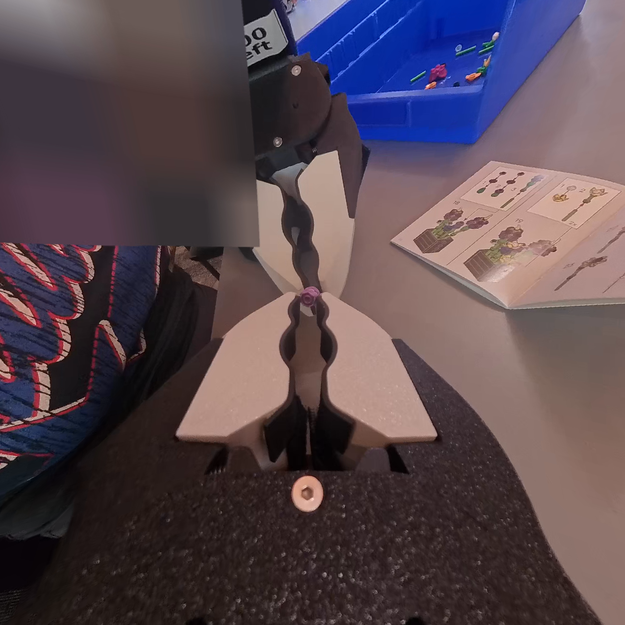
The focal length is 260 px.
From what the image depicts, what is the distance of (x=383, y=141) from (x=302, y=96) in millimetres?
201

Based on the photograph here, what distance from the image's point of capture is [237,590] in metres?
0.039

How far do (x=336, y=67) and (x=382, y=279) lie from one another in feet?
0.988

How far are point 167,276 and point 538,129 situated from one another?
1.205 feet

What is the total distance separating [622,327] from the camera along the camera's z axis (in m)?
0.138

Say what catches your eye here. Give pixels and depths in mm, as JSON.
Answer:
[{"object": "instruction booklet", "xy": [514, 233], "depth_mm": 183}]

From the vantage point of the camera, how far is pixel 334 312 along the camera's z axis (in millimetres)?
110

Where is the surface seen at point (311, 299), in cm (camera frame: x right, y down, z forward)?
(0.0, -0.7, 14.8)

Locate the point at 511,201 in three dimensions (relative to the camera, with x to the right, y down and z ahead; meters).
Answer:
(0.151, -0.084, 0.200)

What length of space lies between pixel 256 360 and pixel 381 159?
0.296 meters

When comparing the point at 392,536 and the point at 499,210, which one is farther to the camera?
the point at 499,210

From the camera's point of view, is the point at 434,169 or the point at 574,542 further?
the point at 434,169

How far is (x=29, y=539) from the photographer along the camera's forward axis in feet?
0.867

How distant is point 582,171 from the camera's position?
197 millimetres

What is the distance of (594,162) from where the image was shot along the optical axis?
7.77 inches

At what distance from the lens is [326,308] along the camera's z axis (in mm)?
114

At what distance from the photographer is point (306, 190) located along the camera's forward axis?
0.154 metres

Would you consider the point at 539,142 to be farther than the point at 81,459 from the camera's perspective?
Yes
